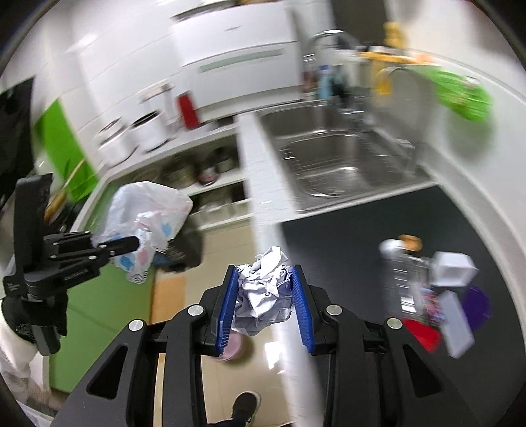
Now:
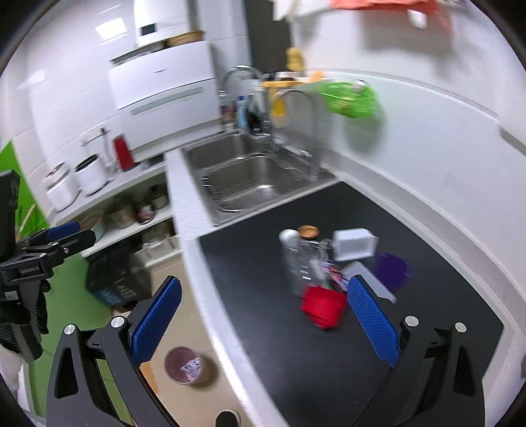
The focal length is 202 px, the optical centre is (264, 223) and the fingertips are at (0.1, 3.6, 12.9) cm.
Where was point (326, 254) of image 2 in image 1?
[425, 275]
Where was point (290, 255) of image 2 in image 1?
[388, 269]
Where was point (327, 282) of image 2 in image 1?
[424, 310]
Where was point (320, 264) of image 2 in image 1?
[420, 289]
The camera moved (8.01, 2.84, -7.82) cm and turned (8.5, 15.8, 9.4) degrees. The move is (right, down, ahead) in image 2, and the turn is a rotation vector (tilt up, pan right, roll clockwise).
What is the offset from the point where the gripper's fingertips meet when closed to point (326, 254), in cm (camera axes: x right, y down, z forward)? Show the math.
Match in image 1: (425, 275)
Lens distortion: too large to triangulate
Depth: about 36.9 cm
Right of the camera: about 11.9 cm
Down from the camera: about 5.9 cm
From the fingertips = (right, down, depth) - fingertips = (11.9, 5.9, 36.9) - (0.1, 3.6, 12.9) = (11.8, 2.3, 24.0) cm
If I closed now, would that point be between the fingertips? no
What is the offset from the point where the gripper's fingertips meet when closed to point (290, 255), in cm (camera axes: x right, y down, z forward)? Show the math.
Match in image 1: (388, 269)
Lens distortion: too large to triangulate
Depth: about 38.0 cm
Right of the camera = (x - centre x) * depth / focal length = (290 - 264) * 38.0 / 202 = 4.9 cm
Down from the camera = (y - centre y) * depth / focal length = (255 - 223) * 38.0 / 202 = 6.0 cm
From the fingertips = (right, down, depth) - fingertips = (4.9, 6.0, 38.0) - (0.1, 3.6, 12.9) = (4.8, 2.4, 25.1) cm
If I closed now, would that point be between the fingertips? no
